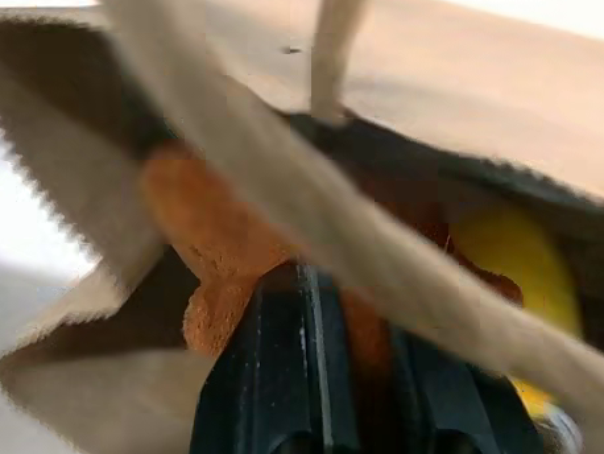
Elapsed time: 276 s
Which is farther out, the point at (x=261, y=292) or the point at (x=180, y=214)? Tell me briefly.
The point at (x=180, y=214) sits farther back.

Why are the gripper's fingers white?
They aren't white; they're black.

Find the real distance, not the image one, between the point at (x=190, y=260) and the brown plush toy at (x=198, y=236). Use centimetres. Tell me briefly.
Best guess: 0.6 centimetres.

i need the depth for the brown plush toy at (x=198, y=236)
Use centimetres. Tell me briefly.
That's 10.0 centimetres.

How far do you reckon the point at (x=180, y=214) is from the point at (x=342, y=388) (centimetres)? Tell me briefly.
Around 5.4 centimetres.

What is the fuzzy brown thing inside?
A paper bag.

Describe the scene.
A black gripper reaches into an open brown paper bag with handles. Inside are a fuzzy brown plush toy at the gripper's fingers and a yellow object off to the right. The bag sits on a pale surface, and one of its handles crosses in front of the view.

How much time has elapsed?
276 seconds.

